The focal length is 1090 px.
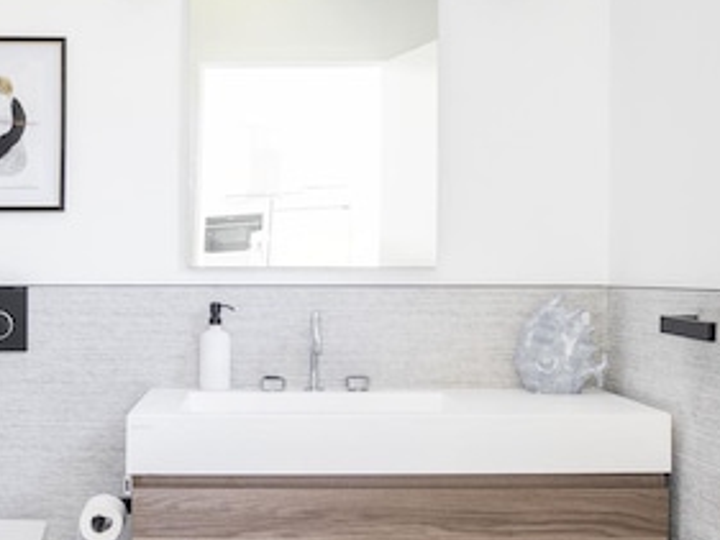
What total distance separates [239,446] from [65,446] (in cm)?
67

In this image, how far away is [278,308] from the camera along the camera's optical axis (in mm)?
2611

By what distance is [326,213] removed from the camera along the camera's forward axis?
2.61 m

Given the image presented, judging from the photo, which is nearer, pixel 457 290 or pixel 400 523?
pixel 400 523

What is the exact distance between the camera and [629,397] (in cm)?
248

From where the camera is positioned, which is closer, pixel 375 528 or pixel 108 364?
pixel 375 528

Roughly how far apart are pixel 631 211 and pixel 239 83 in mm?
961

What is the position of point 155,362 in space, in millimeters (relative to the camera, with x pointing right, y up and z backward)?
(-491, -221, -2571)

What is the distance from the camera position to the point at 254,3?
2.59 m

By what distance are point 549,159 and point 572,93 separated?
0.56 ft

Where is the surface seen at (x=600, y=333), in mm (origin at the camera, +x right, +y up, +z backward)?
(583, -157, -2669)

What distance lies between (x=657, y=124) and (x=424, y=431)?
0.84m

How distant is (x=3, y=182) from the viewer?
257cm

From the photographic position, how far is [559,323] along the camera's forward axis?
8.39 feet

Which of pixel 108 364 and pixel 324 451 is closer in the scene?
pixel 324 451

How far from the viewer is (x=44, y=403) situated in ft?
8.38

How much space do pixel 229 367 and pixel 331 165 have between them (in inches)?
21.3

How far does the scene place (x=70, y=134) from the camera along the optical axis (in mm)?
2584

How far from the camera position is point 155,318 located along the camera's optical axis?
8.45 ft

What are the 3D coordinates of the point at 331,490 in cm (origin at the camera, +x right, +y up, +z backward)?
(-6, -43, -209)

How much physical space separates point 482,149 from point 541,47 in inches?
11.2
